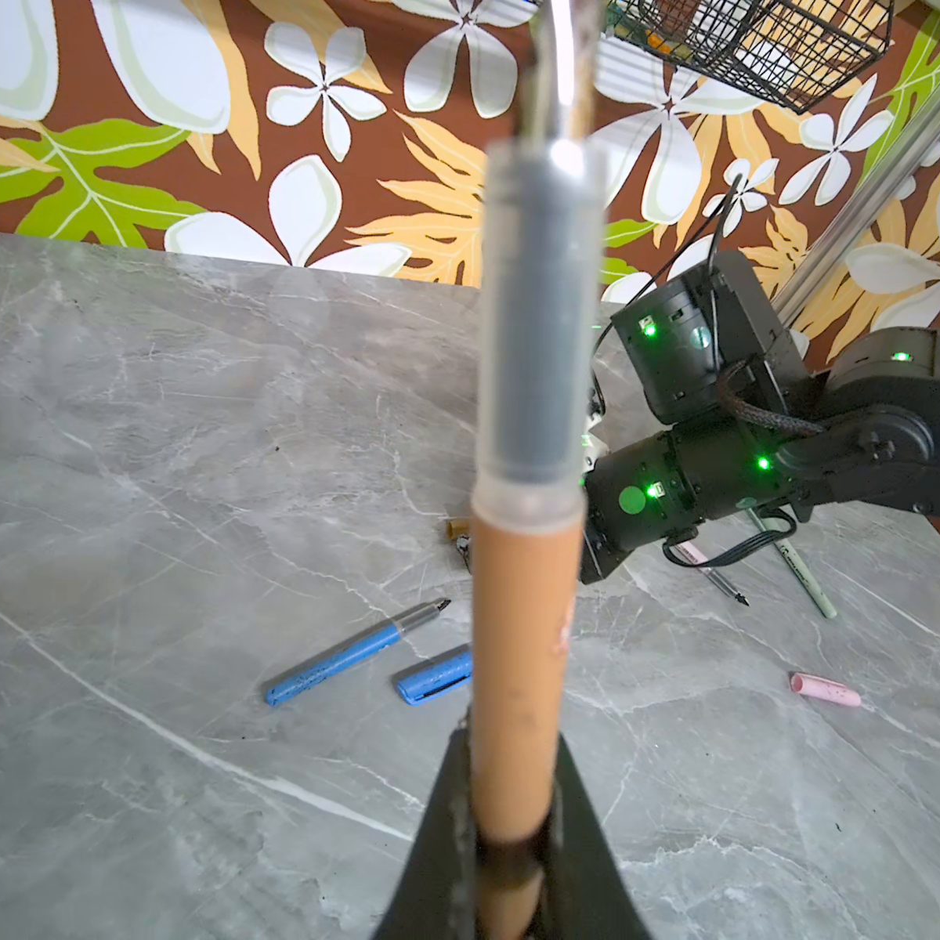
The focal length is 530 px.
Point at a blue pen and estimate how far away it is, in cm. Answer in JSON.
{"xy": [384, 634], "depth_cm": 33.0}
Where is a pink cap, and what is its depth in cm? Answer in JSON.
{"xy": [807, 683], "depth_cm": 41.8}
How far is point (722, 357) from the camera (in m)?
0.268
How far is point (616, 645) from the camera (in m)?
0.394
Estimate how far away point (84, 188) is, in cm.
43.3
